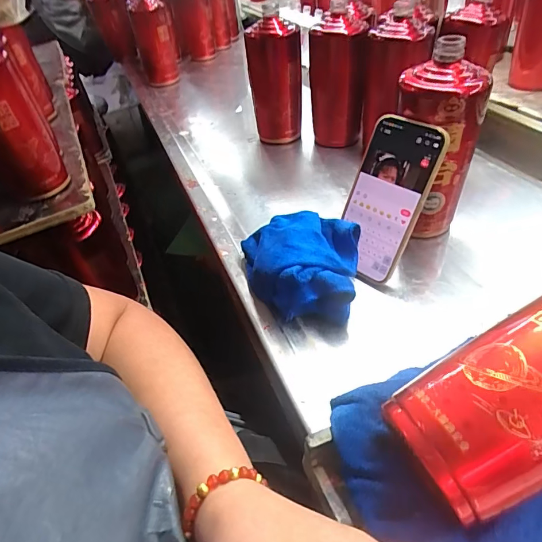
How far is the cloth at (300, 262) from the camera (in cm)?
41.8
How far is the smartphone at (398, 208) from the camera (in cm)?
40.8
